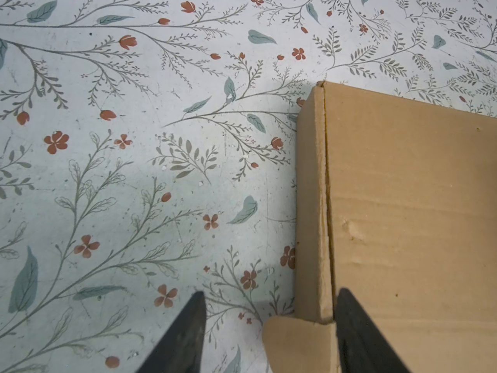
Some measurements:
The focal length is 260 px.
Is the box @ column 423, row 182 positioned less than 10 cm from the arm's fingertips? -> no
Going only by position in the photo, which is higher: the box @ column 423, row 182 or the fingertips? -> the box @ column 423, row 182
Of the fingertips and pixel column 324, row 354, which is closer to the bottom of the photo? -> pixel column 324, row 354
